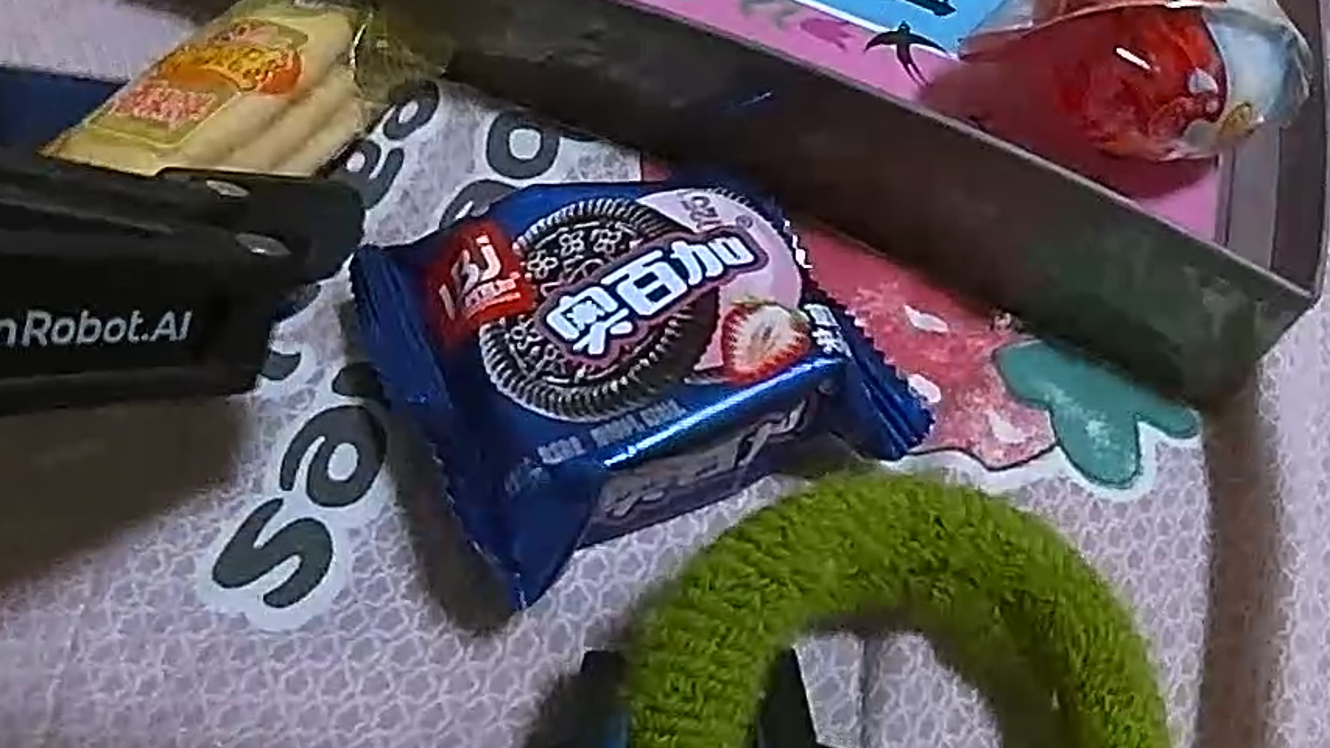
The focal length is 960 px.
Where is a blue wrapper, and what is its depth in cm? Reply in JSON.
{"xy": [595, 352], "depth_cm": 12.9}
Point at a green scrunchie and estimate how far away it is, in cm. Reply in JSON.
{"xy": [958, 564], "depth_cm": 12.3}
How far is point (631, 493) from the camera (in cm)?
12.5
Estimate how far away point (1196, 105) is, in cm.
15.9
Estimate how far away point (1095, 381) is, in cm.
16.7
